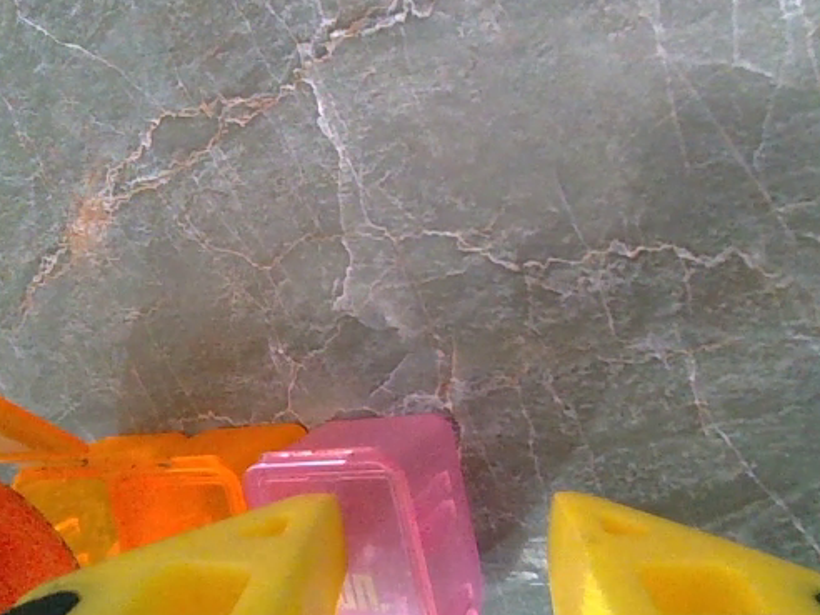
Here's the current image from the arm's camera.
Q: For alignment with the containers located at column 320, row 469, what lateral step should the arm take?
A: Left: 1.8 cm
